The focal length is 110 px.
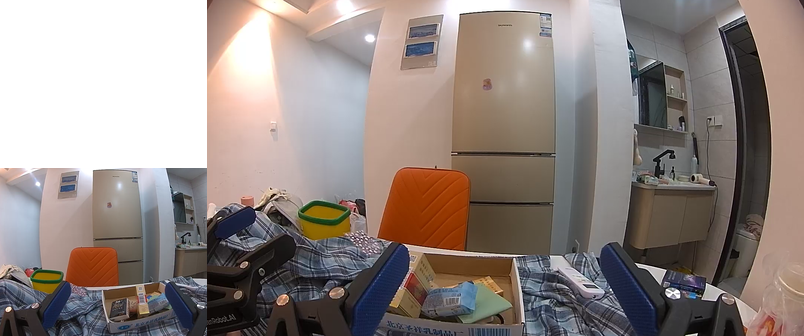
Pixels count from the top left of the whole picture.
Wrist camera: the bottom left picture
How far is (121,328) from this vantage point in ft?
0.71

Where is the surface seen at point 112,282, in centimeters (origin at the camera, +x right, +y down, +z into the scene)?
(5.4, 18.8, 66.1)

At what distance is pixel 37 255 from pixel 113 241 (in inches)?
113.06

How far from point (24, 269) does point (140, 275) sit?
2.96m

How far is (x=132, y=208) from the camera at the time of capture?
3.612ft

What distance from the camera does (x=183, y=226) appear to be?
5.315 feet

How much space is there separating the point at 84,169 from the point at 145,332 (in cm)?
209.1

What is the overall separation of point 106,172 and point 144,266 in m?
1.48

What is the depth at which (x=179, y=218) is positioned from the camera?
5.146ft

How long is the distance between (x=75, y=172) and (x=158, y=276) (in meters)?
2.06

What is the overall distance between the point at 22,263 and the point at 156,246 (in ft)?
10.29

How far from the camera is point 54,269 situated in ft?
5.50

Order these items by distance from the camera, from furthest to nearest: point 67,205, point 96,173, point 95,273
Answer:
point 67,205
point 96,173
point 95,273

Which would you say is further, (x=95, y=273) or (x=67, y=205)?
(x=67, y=205)

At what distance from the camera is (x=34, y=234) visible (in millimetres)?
2880

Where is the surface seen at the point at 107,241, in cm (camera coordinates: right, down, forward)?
(4.5, -10.6, 112.8)

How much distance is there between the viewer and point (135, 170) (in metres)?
1.52

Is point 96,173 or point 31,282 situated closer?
point 31,282

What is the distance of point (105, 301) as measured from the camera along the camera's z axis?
1.152 ft

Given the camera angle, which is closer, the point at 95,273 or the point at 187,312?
the point at 187,312

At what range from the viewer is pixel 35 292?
0.702 feet

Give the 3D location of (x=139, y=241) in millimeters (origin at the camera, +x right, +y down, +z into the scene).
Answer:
(382, -115, 1137)

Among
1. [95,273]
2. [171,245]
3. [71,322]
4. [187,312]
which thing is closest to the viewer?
[187,312]
